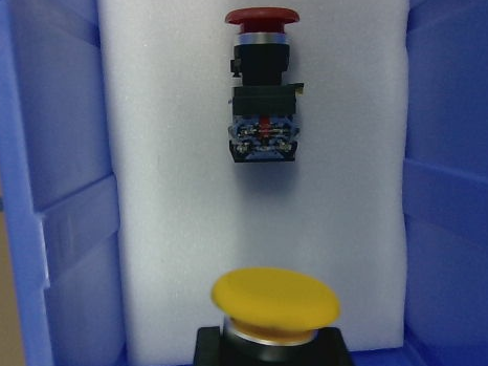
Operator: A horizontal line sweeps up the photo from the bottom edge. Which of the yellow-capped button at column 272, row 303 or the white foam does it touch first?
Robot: The yellow-capped button
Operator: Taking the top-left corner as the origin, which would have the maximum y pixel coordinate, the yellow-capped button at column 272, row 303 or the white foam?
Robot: The yellow-capped button
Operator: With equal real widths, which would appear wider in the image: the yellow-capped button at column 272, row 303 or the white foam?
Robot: The yellow-capped button
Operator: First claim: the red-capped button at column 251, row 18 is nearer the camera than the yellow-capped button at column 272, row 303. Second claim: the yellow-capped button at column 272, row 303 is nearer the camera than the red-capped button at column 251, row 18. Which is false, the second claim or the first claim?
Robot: The first claim
